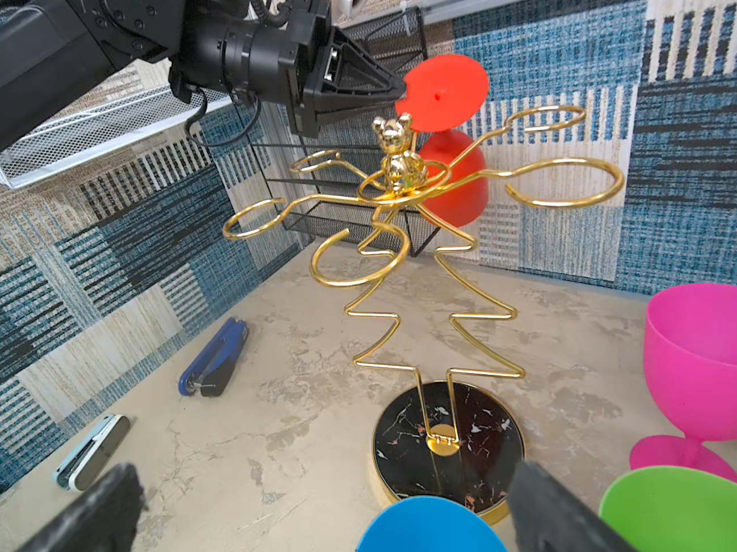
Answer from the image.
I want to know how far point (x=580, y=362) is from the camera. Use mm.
494
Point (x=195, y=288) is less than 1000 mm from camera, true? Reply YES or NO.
YES
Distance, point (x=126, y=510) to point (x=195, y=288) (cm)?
74.9
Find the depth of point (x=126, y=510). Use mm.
84
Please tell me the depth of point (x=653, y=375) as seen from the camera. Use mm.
316
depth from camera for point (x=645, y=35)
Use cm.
45.0
